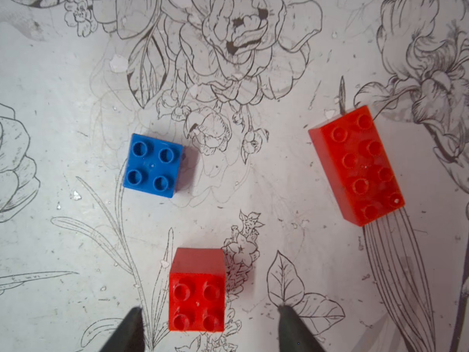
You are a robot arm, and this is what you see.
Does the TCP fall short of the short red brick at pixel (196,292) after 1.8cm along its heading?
Yep.
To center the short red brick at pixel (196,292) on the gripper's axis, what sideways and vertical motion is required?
Left: 0.9cm, down: 3.0cm.
